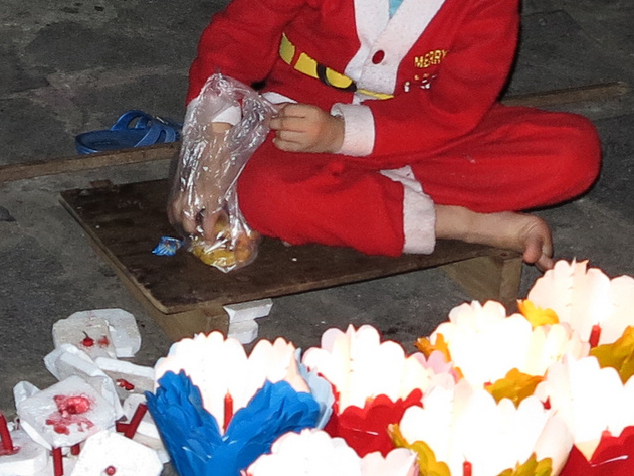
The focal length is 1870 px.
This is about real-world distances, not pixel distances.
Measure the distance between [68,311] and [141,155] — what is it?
0.55 meters

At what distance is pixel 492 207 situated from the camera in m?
3.56

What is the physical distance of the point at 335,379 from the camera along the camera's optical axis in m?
3.04

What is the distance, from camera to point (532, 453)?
9.43 ft

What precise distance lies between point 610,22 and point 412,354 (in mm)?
1780

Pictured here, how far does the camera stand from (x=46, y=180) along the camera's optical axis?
12.5 ft

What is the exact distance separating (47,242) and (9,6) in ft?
3.75

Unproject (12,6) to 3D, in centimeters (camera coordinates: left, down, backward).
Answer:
(75, -57, -457)

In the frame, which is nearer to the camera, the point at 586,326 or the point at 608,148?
the point at 586,326

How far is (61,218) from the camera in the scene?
12.1ft

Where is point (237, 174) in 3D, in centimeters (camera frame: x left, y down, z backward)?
(14, -11, -332)

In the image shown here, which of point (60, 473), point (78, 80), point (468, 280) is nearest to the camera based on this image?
point (60, 473)

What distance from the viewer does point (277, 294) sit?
325 centimetres

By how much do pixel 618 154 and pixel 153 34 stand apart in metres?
1.14

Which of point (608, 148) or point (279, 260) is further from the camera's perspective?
point (608, 148)

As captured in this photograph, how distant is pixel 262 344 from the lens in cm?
296

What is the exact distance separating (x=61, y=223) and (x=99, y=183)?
4.6 inches

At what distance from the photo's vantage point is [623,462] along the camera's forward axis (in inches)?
119

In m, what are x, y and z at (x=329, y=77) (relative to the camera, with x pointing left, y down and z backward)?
(-0.02, -0.30, -3.55)

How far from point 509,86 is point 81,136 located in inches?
41.6

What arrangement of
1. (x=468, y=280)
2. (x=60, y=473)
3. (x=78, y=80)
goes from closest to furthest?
(x=60, y=473) < (x=468, y=280) < (x=78, y=80)

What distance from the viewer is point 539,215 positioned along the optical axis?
146 inches

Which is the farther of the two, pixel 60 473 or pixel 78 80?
pixel 78 80
